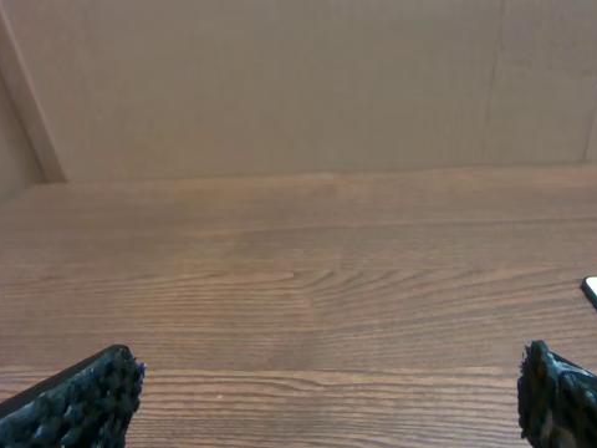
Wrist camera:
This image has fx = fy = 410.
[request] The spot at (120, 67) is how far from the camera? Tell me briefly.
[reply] Somewhere near 60.0 cm.
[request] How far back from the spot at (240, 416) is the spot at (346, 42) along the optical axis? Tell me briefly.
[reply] Roughly 25.8 cm farther from the camera.
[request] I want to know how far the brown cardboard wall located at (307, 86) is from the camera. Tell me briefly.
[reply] Somewhere near 57.2 cm.
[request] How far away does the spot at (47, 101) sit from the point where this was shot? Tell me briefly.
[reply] About 64.2 cm from the camera.
